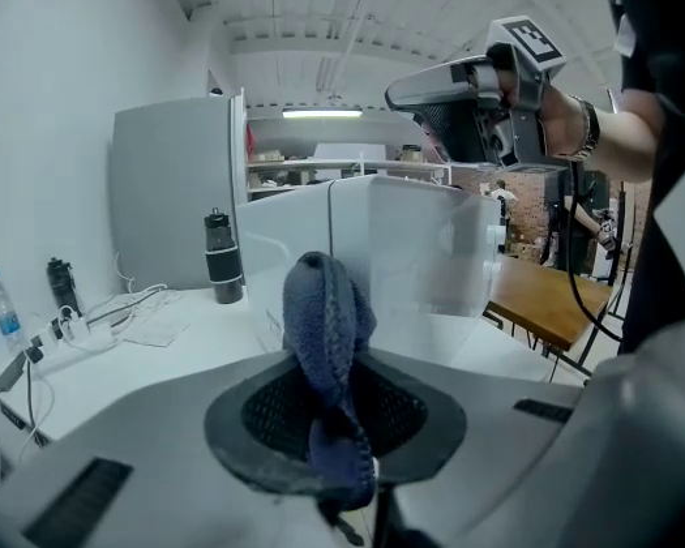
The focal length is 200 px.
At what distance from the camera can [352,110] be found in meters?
2.292

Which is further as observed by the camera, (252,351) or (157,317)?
(157,317)

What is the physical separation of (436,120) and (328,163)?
11.164 feet

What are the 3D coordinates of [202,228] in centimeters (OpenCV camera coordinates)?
(-52.0, -16.0, 62.2)

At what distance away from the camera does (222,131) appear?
544mm

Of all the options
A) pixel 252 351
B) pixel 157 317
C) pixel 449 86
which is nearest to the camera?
pixel 449 86

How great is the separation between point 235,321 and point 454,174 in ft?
17.932

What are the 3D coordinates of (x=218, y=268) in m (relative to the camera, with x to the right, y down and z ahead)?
(-0.338, -0.011, 0.481)

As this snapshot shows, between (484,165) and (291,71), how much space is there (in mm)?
3006

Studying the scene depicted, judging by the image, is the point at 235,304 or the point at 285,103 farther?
the point at 285,103

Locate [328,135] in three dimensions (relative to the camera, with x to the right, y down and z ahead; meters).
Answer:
(-0.240, -2.623, 3.195)

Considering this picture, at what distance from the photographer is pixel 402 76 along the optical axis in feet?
6.318

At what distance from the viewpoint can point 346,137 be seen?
328.7 cm

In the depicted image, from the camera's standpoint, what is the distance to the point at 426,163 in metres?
3.292

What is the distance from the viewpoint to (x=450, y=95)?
0.413 feet

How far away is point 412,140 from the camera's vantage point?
3.547 metres

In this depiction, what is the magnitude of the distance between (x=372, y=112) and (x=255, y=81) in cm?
212.5

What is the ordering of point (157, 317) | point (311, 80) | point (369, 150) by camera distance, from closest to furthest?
point (157, 317) < point (311, 80) < point (369, 150)

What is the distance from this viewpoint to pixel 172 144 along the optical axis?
482 millimetres

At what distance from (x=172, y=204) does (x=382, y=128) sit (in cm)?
413.2

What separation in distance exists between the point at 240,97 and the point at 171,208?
0.505m

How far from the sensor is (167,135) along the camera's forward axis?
1.514 feet
